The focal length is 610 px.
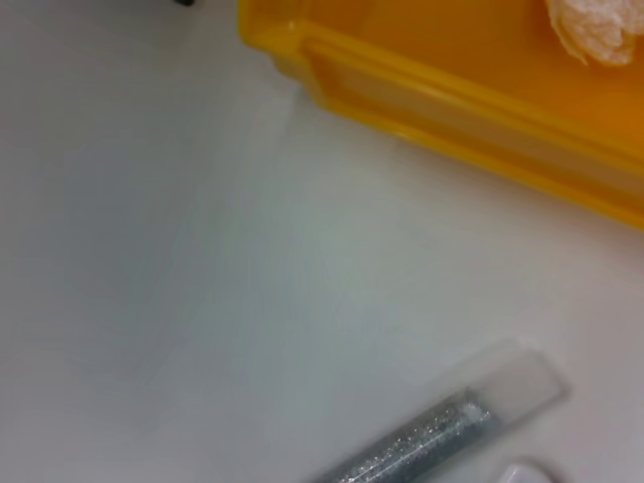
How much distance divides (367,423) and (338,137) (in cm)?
9.0

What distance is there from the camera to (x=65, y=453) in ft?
0.633

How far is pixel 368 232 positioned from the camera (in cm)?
19.1

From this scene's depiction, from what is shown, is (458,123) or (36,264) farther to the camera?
(36,264)

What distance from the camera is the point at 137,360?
0.194m

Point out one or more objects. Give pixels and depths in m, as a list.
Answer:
- grey glue stick (423, 438): 0.177 m

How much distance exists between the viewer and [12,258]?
200 mm

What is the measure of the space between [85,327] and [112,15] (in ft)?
0.339

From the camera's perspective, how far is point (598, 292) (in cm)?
18.4

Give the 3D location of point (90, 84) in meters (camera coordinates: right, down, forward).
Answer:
(-0.079, -0.053, 0.203)

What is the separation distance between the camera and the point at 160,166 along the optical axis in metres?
0.199

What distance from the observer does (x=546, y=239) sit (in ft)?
0.613

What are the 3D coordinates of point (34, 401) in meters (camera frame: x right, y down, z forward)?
(-0.093, 0.051, 0.195)

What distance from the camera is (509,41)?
18.9 cm

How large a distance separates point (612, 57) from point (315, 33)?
85 millimetres

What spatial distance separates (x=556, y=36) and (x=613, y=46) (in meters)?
0.027
